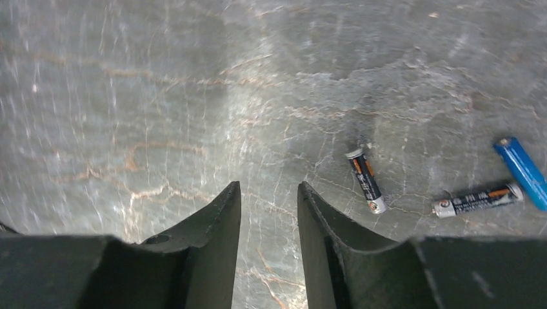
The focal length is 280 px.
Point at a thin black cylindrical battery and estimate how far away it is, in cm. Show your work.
Position in the image: (361, 167)
Edges: (353, 151), (381, 212)
Apparent span = sqrt((381 - 353)**2 + (212 - 151)**2) = 67 px
Physical span ~ 4.4 cm
Distance = focal length * physical span / apparent span = 280 * 4.4 / 67 = 18.4 cm
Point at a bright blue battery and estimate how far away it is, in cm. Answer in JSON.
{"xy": [525, 170], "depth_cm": 14.2}
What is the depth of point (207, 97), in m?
0.190
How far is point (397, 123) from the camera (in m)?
0.161
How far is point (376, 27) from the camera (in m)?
0.152
